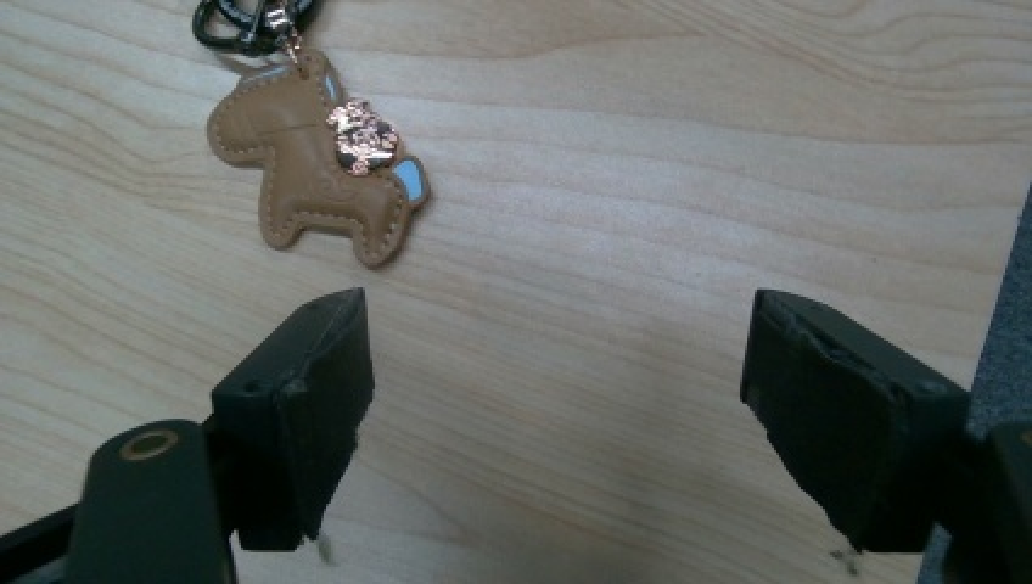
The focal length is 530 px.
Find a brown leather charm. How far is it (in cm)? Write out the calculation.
Pixel: (346, 186)
Edge pixels: (245, 75), (386, 258)
Size in pixels = sqrt((386 - 245)^2 + (258 - 75)^2) = 231 px
Actual size: about 5.7 cm
Depth = focal length * actual size / size in pixels = 530 * 5.7 / 231 = 13.1 cm
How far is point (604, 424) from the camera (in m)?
0.126
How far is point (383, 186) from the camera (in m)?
0.124
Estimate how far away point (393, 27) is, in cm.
13.3
